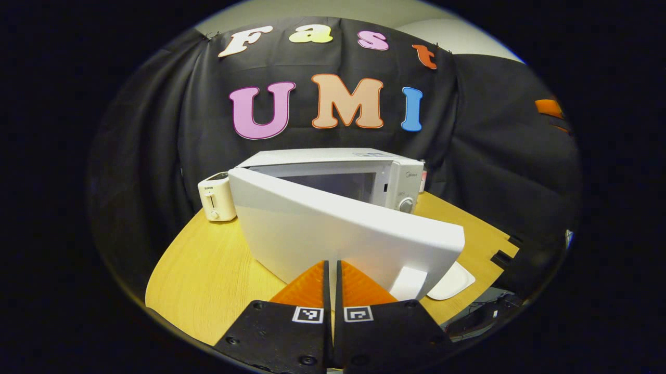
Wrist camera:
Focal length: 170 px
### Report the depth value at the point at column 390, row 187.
Approximately 362 mm.

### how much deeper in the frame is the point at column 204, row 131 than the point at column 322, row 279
Approximately 467 mm.

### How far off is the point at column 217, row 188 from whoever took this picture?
Approximately 451 mm.

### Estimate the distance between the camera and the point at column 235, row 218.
Approximately 524 mm.

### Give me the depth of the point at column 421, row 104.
Approximately 750 mm.

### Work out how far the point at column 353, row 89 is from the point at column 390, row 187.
Approximately 612 mm.

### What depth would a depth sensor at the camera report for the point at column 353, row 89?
Approximately 653 mm.

